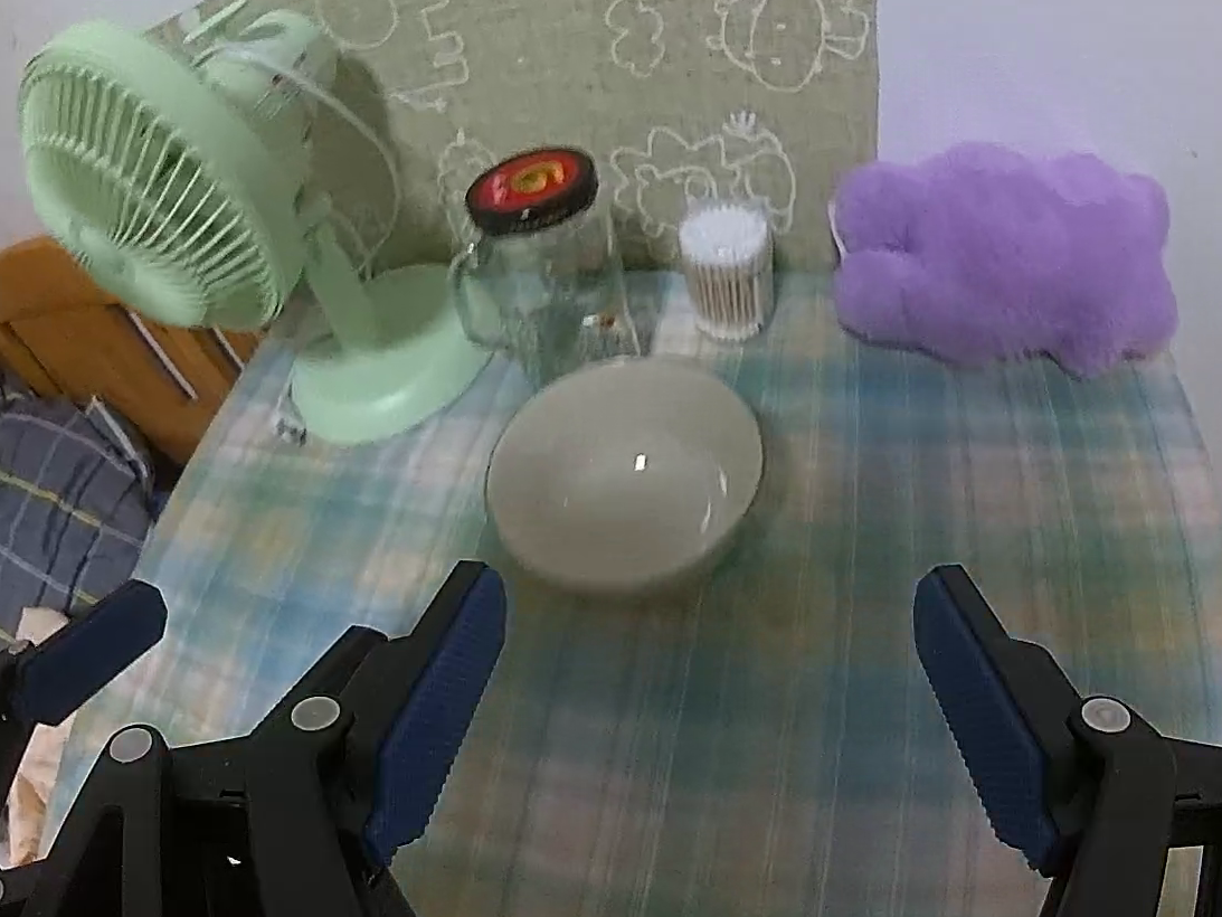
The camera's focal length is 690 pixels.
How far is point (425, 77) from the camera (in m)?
0.408
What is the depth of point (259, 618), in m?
0.335
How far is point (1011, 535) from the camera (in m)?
0.329
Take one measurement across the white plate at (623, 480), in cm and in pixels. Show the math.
Physical span ≈ 12.4 cm
Opposite edges: (497, 529), (756, 424)
Span in the image = sqrt((756 - 497)^2 + (529 - 424)^2) = 279 px
